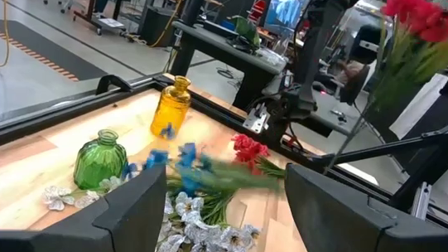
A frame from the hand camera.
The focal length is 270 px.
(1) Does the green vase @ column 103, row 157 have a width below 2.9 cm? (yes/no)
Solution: No
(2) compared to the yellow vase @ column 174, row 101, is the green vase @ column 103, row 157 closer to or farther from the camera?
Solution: closer
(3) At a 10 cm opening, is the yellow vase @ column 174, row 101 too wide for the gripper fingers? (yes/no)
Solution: No
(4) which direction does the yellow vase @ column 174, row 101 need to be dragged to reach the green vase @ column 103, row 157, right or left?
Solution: left
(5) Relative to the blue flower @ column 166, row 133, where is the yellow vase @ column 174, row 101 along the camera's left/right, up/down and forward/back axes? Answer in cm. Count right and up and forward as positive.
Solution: [1.8, 6.5, -2.5]
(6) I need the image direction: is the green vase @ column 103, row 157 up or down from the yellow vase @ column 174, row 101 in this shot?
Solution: down
